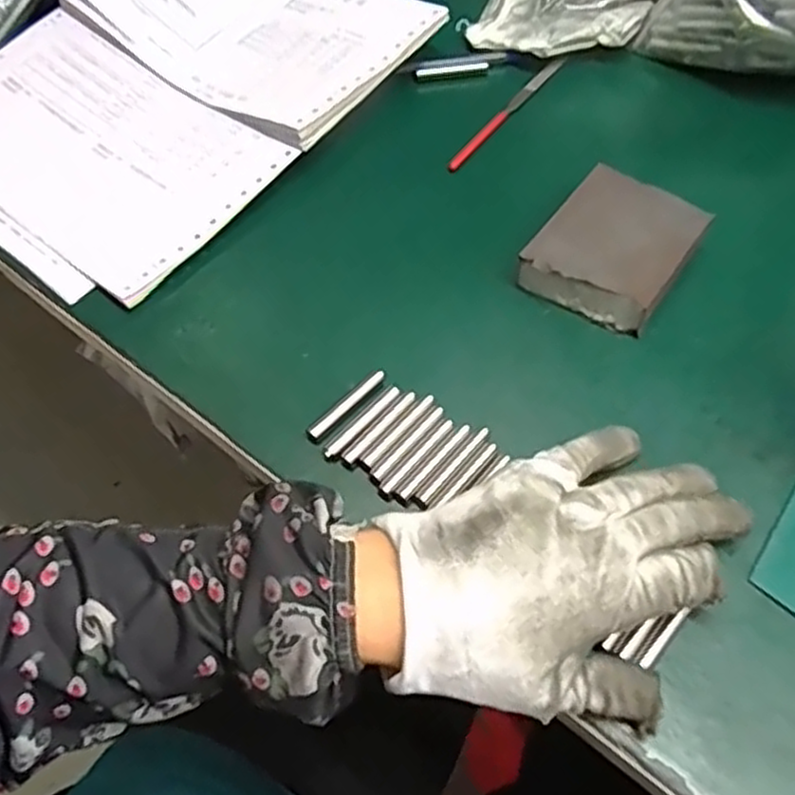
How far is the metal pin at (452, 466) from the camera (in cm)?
34.5
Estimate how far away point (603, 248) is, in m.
0.383
